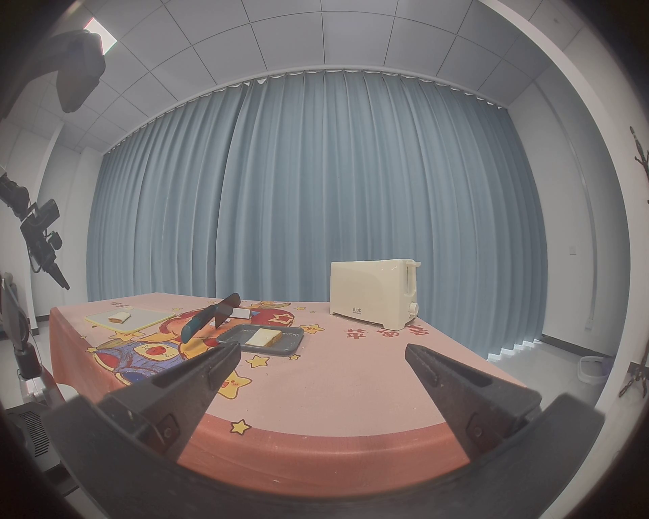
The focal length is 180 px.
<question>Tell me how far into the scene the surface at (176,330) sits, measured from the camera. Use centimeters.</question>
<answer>31.9cm.</answer>
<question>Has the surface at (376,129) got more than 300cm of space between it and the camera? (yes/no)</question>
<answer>No.</answer>
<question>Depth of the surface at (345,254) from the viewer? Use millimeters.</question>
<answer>1191mm.</answer>
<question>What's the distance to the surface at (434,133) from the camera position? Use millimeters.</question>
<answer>1170mm.</answer>
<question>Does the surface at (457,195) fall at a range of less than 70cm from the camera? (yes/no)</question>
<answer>No.</answer>
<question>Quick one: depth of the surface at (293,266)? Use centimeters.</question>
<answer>119.7cm.</answer>
